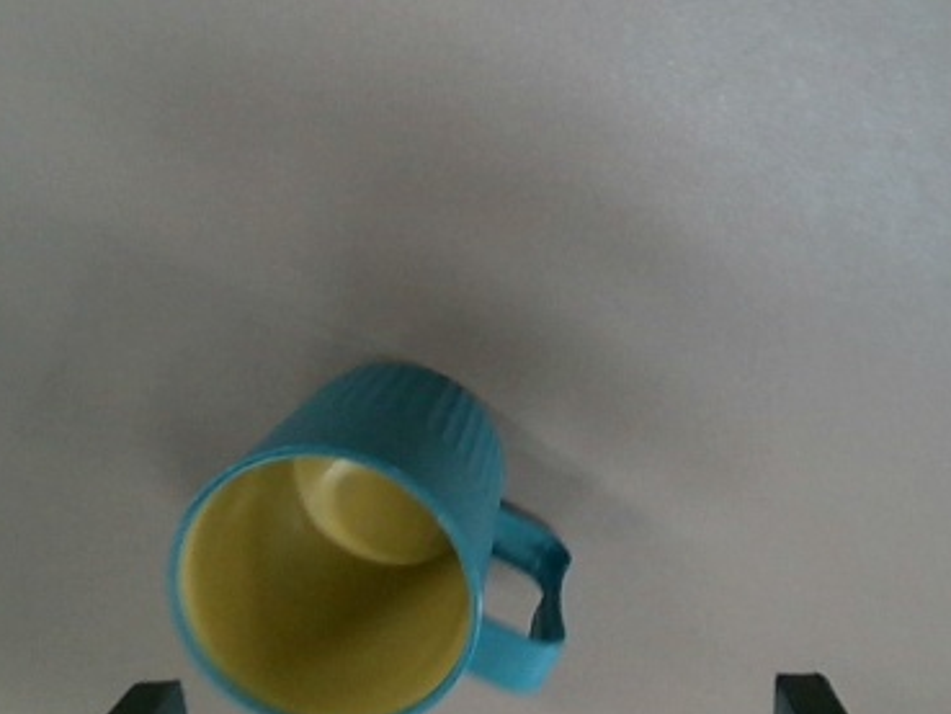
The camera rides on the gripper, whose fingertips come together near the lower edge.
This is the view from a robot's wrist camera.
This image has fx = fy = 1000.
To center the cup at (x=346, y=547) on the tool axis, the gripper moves 5.7 centimeters left and 3.7 centimeters down.
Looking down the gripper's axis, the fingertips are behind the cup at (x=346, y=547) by 18.1 centimeters.
